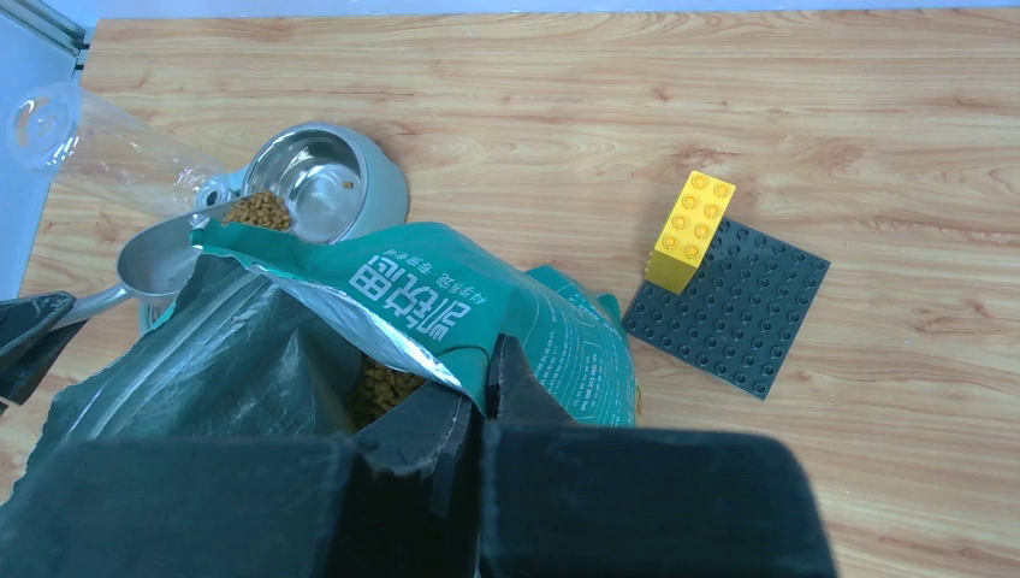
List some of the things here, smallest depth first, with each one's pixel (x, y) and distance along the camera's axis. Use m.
clear plastic bottle: [65, 133]; 0.342 m
yellow toy block: [686, 236]; 0.353 m
black building block baseplate: [739, 317]; 0.430 m

